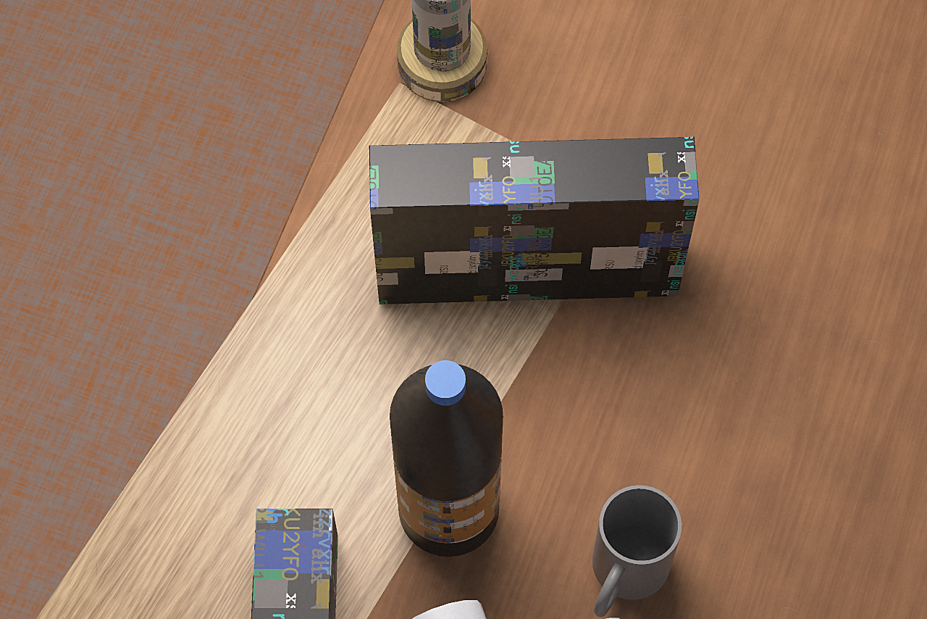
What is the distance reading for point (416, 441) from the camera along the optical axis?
1648mm

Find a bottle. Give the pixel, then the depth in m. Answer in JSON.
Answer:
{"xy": [447, 457], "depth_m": 1.649}

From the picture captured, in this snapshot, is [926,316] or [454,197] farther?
[926,316]

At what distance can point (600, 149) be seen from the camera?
1798 mm

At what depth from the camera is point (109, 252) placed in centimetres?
295.3

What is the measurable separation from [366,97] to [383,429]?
0.334 m

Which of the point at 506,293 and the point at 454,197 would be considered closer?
the point at 454,197

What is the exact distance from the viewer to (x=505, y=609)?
1853mm

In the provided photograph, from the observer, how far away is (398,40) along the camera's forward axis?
2034 millimetres

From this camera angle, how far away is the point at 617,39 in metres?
2.072

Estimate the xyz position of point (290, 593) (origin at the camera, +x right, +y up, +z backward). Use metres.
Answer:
(-0.142, -0.233, -1.777)

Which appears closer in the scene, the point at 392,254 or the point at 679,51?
the point at 392,254

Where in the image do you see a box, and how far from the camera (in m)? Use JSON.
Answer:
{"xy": [531, 219], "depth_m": 1.806}

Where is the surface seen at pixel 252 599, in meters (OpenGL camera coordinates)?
(-0.173, -0.238, -1.775)

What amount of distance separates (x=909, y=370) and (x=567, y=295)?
0.314 metres

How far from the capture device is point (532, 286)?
193.6cm

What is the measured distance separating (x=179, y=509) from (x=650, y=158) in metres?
0.510

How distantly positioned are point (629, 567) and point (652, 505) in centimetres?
6.8

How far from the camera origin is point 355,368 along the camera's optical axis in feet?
6.362
